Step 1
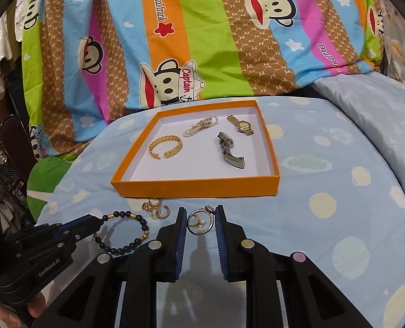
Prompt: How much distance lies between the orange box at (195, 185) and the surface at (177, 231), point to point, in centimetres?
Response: About 9.3 cm.

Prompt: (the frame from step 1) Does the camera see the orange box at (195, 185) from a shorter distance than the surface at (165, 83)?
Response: Yes.

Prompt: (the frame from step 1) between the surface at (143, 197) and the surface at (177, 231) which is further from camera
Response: The surface at (143, 197).

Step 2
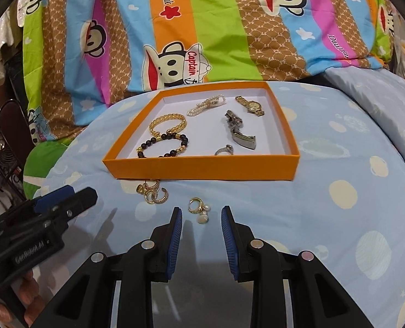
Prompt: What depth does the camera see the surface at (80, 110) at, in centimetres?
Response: About 50.2 cm.

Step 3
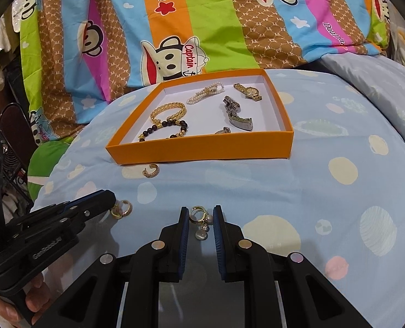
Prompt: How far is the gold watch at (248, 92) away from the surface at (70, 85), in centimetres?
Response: About 60.1 cm.

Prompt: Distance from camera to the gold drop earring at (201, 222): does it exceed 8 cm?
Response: Yes.

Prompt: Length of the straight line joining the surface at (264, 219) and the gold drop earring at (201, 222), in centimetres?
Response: About 4.8 cm.

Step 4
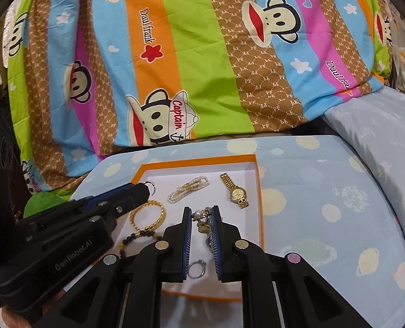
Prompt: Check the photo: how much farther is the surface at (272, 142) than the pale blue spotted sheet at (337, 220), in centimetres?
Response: About 16.2 cm.

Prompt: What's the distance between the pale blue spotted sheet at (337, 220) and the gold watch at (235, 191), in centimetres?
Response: About 15.1 cm.

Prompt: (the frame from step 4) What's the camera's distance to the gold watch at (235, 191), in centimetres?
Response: About 23.1 cm.

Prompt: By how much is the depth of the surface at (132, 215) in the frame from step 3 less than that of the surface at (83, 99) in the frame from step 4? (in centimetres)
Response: 36.8 cm.

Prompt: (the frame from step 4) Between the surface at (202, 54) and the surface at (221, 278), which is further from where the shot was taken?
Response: The surface at (202, 54).

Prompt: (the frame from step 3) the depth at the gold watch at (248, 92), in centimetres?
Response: About 24.4 cm.

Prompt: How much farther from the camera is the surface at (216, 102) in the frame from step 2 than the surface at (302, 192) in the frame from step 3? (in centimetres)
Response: 15.2 cm.

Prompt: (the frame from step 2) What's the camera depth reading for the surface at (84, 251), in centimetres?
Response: About 13.0 cm.

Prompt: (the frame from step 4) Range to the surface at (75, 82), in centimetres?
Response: About 47.1 cm.

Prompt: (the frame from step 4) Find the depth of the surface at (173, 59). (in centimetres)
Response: About 42.1 cm.

